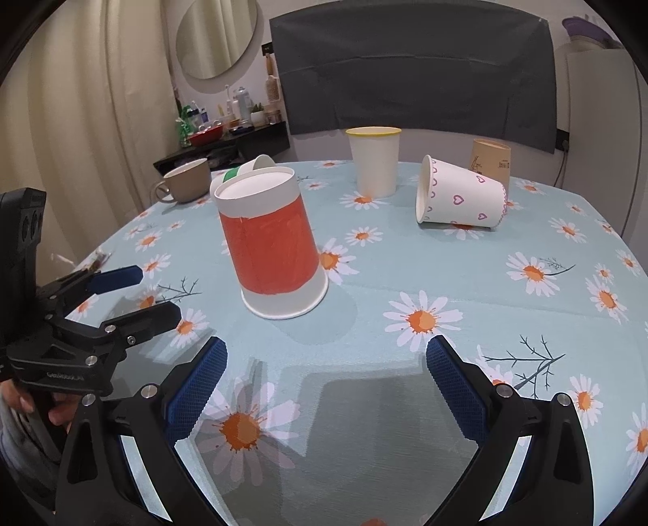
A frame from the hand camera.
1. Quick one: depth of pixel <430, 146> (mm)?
The camera is 810 millimetres from pixel <430, 146>.
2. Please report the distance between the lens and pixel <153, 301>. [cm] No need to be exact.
Estimated at 21 centimetres.
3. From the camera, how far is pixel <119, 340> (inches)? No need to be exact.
4 inches, roughly.
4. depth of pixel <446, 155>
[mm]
804 millimetres or so.
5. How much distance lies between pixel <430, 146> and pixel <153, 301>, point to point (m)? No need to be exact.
About 0.98 metres apart.
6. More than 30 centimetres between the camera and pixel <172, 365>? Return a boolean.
false
